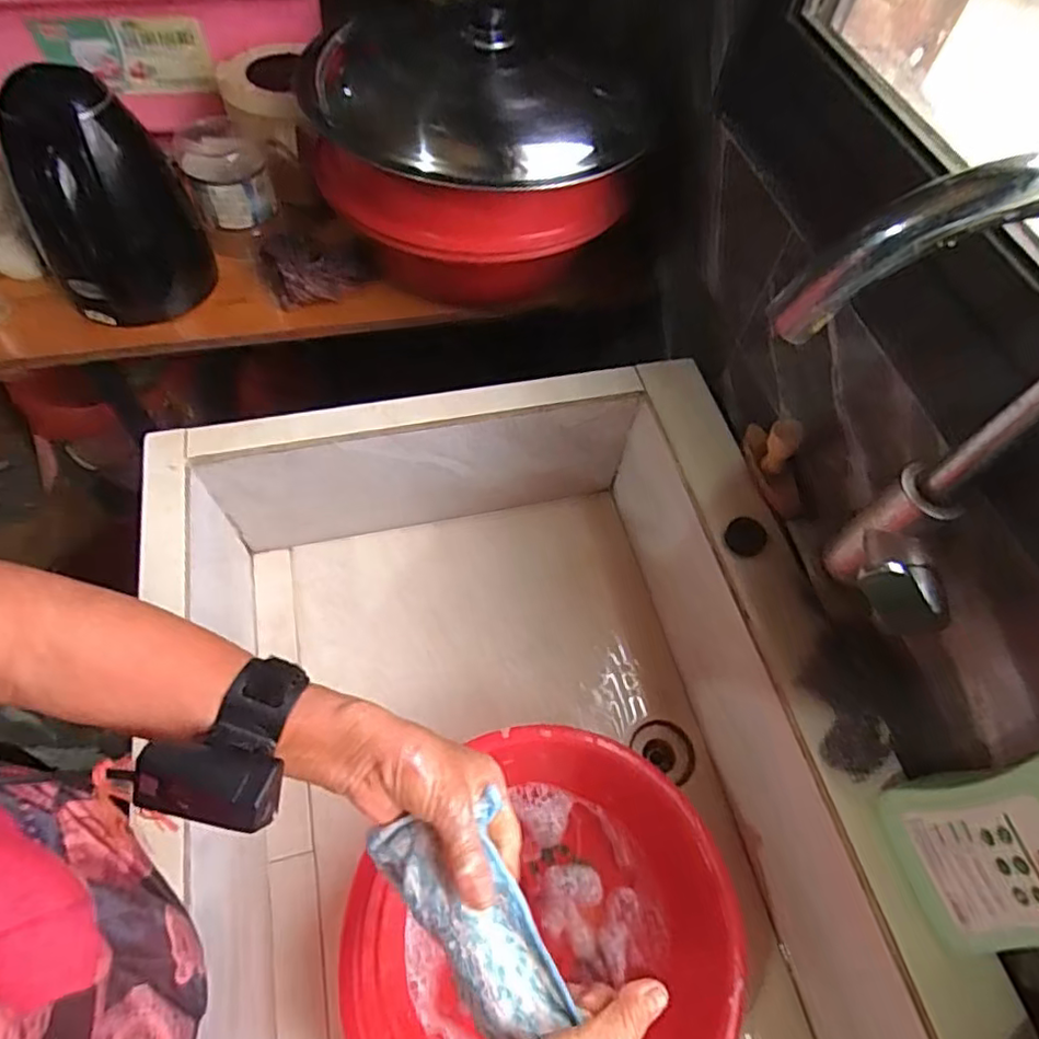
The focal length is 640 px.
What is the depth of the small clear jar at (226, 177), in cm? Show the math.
Opposite edges: (199, 124), (256, 234)
Actual span ≈ 13.4 cm
Span in the image = √((256 − 199)² + (234 − 124)²) = 124 px
Depth = focal length × actual span / span in the image = 640 × 13.4 / 124 = 69.2 cm
